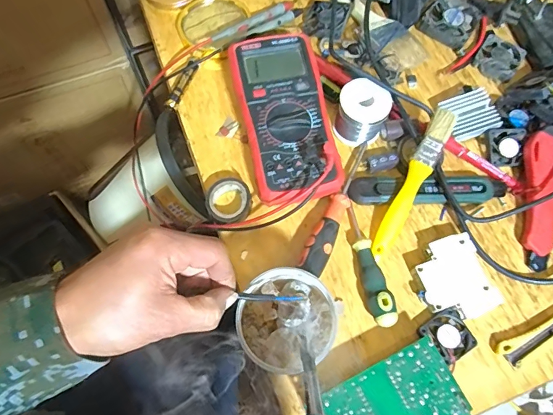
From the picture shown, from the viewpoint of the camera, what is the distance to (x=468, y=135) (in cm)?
46.0

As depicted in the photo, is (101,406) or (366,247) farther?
(101,406)

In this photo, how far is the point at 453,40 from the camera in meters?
0.509

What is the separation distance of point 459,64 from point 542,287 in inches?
10.69

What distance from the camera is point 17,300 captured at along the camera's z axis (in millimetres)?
264

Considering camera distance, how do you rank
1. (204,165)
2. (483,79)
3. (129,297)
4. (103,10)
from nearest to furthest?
(129,297) < (204,165) < (483,79) < (103,10)

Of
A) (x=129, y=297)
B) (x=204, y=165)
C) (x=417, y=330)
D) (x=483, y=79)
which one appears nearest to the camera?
(x=129, y=297)

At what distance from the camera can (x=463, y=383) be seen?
381mm

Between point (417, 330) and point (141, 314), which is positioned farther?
point (417, 330)

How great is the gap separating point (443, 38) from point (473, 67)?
50 millimetres

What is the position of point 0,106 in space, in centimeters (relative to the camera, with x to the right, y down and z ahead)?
(-42.0, -15.3, 63.2)

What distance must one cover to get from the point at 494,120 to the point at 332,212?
21.4 centimetres

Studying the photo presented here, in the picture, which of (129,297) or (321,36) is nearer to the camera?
(129,297)

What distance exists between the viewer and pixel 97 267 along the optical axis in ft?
0.903

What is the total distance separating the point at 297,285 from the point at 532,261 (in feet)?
0.783

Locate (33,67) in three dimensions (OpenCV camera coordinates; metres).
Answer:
(-0.351, -0.202, 0.602)

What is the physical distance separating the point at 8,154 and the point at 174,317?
0.624 meters

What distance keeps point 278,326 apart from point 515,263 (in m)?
0.248

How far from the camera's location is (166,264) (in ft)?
0.916

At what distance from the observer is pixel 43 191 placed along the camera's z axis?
85.2cm

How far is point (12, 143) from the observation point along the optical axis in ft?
2.314

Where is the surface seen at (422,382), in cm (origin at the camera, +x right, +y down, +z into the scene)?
(12.2, 14.6, 34.8)

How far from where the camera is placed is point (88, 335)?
0.265 meters
